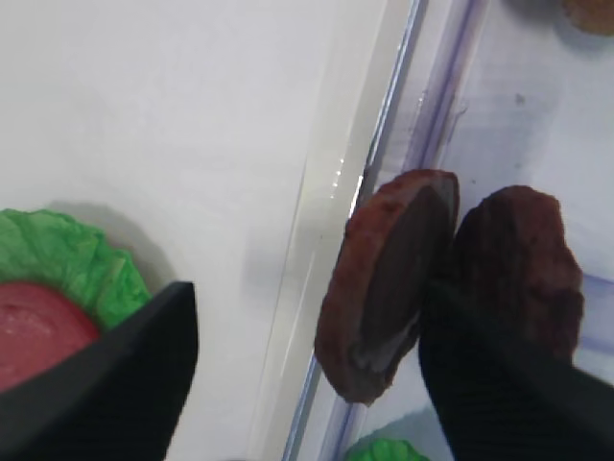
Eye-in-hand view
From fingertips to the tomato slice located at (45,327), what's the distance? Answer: About 5.3 in from the tomato slice located at (45,327).
